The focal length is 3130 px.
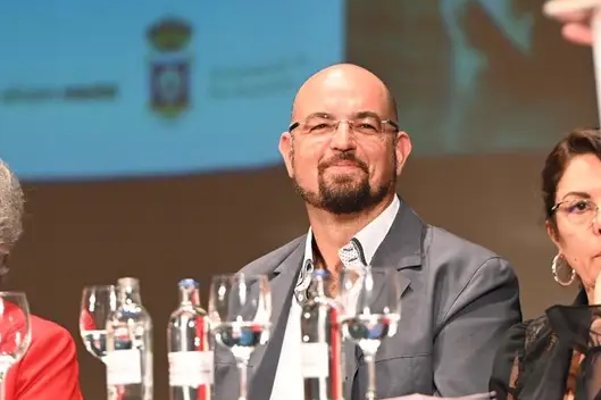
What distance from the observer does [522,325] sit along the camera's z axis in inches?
230

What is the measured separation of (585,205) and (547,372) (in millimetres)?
1266

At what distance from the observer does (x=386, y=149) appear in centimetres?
678

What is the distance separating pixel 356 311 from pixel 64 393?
6.42 feet

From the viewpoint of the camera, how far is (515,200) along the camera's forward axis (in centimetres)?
894

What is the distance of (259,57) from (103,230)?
0.82 metres

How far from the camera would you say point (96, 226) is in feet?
31.3

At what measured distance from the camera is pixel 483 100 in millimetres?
8831

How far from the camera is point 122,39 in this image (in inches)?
367

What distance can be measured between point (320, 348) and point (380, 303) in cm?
13

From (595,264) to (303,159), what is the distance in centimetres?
74

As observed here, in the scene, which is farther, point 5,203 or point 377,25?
point 377,25

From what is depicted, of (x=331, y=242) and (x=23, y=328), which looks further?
(x=331, y=242)

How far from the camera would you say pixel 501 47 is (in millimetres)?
8847

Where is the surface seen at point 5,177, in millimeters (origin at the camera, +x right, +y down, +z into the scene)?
(-649, -49, 6882)

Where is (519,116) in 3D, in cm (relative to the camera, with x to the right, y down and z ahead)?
(62, -24, 883)

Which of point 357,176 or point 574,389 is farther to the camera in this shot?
point 357,176

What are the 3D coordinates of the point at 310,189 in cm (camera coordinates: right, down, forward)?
(2, -2, 672)

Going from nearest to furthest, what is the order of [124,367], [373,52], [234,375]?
[124,367] → [234,375] → [373,52]

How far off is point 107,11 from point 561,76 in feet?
4.71

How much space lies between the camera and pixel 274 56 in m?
9.06

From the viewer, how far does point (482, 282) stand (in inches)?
240

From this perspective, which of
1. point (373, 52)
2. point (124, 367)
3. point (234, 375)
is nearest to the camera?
point (124, 367)
